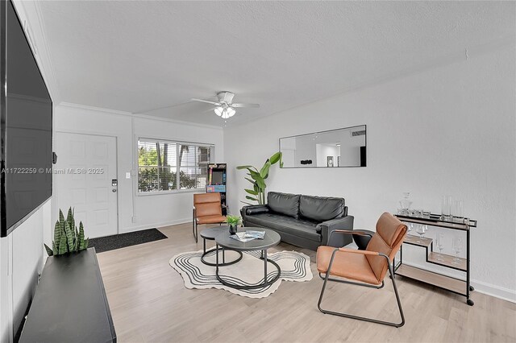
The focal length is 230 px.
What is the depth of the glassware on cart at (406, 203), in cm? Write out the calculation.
Edge pixels: (406, 192), (406, 214)
True size ≈ 28.3 cm
Size in pixels = 214 - 192 = 22 px
Depth = focal length × true size / size in pixels = 230 × 28.3 / 22 = 295.9 cm
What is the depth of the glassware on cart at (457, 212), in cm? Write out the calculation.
Edge pixels: (456, 200), (458, 222)
True size ≈ 24.0 cm
Size in pixels = √((458 - 456)² + (222 - 200)²) = 22 px
Depth = focal length × true size / size in pixels = 230 × 24.0 / 22 = 250.9 cm
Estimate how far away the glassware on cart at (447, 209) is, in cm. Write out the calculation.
Edge pixels: (446, 195), (446, 220)
True size ≈ 27.4 cm
Size in pixels = 220 - 195 = 25 px
Depth = focal length × true size / size in pixels = 230 × 27.4 / 25 = 252.1 cm
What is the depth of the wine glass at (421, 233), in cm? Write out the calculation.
Edge pixels: (422, 224), (422, 240)
True size ≈ 18.3 cm
Size in pixels = 240 - 224 = 16 px
Depth = focal length × true size / size in pixels = 230 × 18.3 / 16 = 263.1 cm
